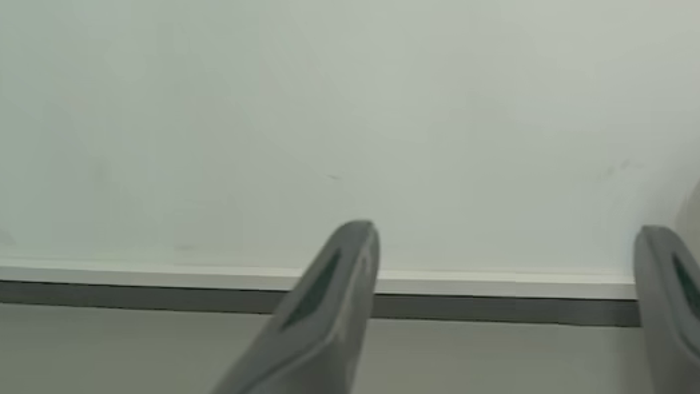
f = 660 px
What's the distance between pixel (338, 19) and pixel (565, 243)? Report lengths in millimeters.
Roughly 335 mm
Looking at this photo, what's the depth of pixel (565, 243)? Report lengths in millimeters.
Roughly 690 mm
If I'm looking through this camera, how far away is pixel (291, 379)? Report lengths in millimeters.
Roughly 82 mm
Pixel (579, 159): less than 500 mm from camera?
No
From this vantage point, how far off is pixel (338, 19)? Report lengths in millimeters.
Roughly 633 mm
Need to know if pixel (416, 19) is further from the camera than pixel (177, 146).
No
